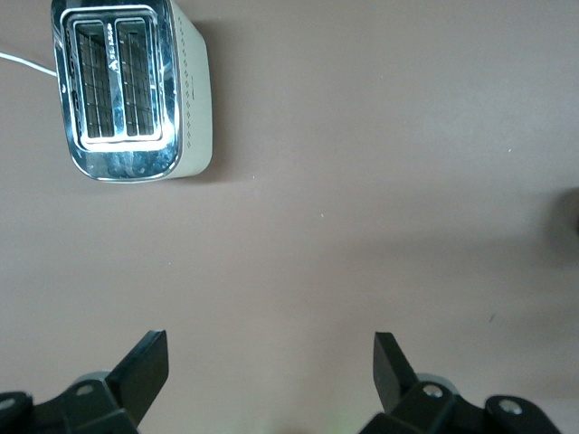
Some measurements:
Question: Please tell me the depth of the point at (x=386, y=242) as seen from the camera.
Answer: About 633 millimetres.

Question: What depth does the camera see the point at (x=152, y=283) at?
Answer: About 661 millimetres.

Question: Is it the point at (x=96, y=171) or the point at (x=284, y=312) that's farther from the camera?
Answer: The point at (x=284, y=312).

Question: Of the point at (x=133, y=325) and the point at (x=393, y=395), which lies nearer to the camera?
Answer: The point at (x=393, y=395).

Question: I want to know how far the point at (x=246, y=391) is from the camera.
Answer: About 687 millimetres.

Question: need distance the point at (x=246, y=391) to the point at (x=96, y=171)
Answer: About 489 millimetres.

